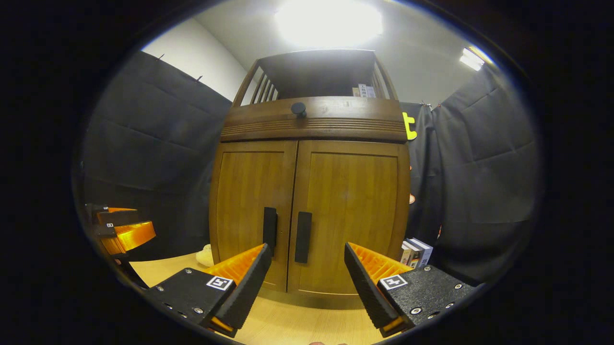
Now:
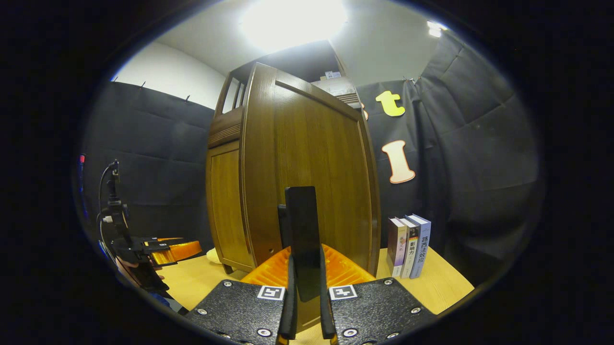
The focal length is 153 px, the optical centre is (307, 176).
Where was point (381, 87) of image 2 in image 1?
[401, 108]
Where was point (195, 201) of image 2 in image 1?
[184, 191]
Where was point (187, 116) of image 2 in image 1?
[194, 97]
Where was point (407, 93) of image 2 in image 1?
[422, 118]
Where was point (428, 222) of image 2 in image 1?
[430, 248]
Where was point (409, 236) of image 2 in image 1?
[412, 258]
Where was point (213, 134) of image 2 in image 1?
[228, 127]
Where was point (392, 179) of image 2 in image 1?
hidden
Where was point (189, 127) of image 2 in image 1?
[193, 109]
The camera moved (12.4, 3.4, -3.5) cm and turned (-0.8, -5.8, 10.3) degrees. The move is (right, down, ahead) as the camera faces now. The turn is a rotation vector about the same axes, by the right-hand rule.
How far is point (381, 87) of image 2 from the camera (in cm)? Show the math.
Match in image 1: (401, 108)
Lens distortion: too large to triangulate
Estimated depth ≈ 96.3 cm
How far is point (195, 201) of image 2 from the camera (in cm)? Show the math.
Match in image 1: (184, 191)
Lens distortion: too large to triangulate
Estimated depth ≈ 102.6 cm
